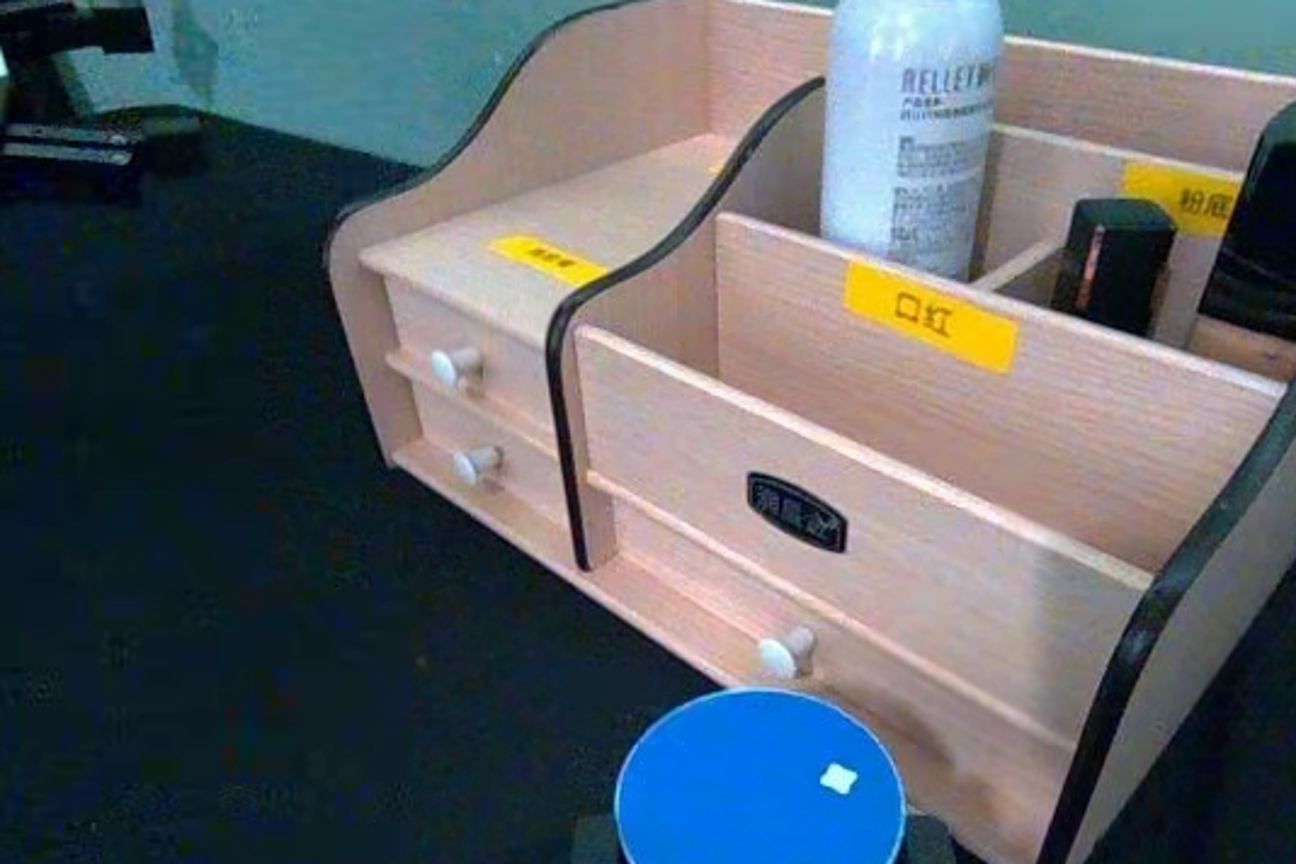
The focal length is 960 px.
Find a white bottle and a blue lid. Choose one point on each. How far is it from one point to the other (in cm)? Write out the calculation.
White bottle: at (913, 30), depth ~ 22.6 cm
Blue lid: at (736, 823), depth ~ 15.2 cm
Difference in the image plane ~ 17.3 cm
Depth difference = 22.6 - 15.2 = 7.4 cm
Straight-line distance = sqrt(difference in the image plane**2 + depth difference**2) = sqrt(17.3**2 + 7.4**2) = 18.8 cm
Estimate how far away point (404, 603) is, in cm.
30.7
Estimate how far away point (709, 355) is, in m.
0.302
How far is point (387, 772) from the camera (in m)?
0.256
